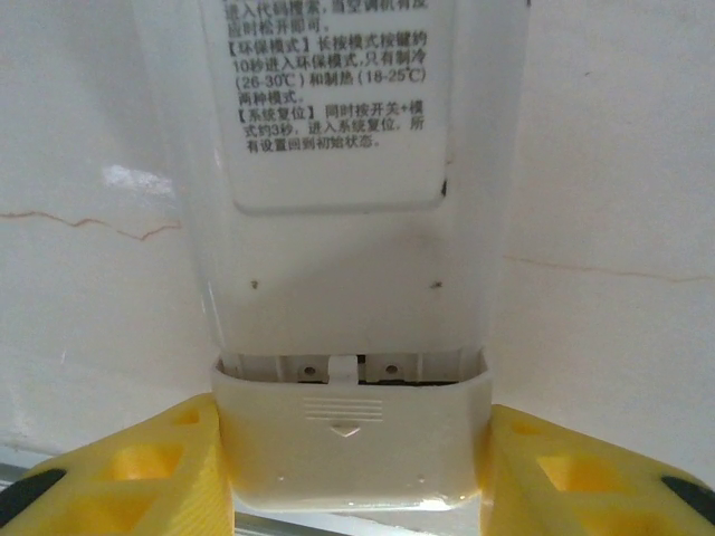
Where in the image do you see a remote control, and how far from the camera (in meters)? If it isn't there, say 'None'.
(346, 201), 0.066 meters
